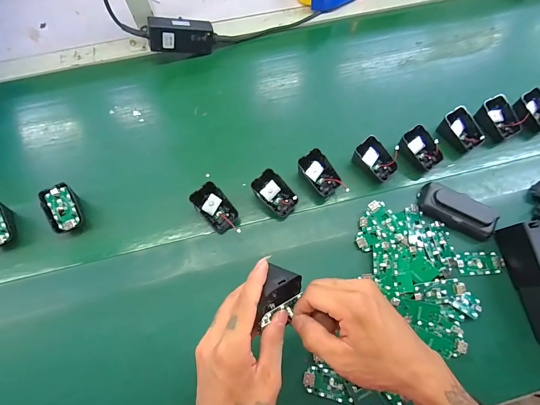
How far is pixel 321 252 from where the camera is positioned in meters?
0.433

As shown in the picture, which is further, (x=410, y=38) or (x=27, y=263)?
(x=410, y=38)

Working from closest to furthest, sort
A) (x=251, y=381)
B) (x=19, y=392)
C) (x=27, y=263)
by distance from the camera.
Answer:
(x=251, y=381) → (x=19, y=392) → (x=27, y=263)

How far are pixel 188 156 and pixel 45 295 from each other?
288mm

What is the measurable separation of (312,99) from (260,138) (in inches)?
4.95

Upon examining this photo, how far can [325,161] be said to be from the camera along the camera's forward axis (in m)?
0.471

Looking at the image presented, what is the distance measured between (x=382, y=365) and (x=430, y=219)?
27.5 cm

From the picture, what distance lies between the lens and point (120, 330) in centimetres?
40.0

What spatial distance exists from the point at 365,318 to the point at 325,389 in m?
0.187

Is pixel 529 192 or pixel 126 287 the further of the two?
pixel 529 192

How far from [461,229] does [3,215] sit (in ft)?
2.202

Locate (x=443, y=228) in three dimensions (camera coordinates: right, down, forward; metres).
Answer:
(0.255, 0.038, 0.444)

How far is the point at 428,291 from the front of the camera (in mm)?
400

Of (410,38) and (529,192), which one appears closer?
(529,192)

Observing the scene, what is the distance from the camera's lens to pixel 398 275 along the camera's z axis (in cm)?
40.8

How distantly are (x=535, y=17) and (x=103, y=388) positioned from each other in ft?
3.499

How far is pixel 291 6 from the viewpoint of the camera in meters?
0.660

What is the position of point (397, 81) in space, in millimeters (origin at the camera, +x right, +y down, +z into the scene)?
(242, -229, 573)

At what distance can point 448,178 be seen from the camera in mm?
480

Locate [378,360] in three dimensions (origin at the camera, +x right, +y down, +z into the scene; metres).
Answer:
(0.085, 0.124, 0.238)

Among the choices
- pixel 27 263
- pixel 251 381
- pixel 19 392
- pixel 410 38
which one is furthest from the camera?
pixel 410 38

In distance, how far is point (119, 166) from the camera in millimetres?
505

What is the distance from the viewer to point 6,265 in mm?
447
